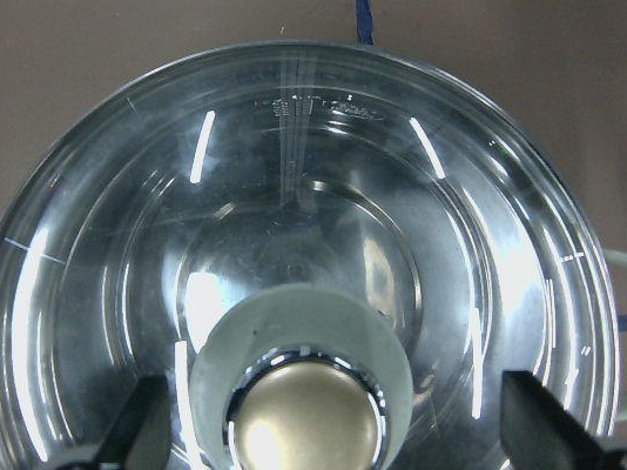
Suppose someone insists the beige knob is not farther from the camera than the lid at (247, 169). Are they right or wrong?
Right
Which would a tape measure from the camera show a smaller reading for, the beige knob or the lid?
The beige knob
